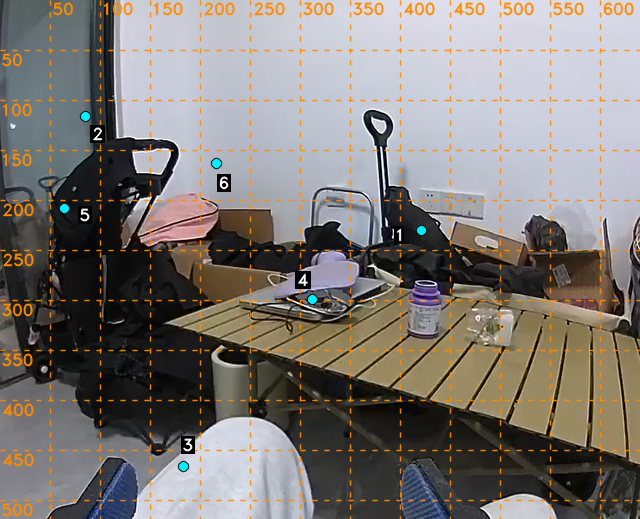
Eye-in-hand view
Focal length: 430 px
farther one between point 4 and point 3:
Point 4
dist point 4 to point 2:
168 centimetres
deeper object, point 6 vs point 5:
Point 6
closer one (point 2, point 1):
Point 1
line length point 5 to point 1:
111 centimetres
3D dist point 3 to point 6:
195 centimetres
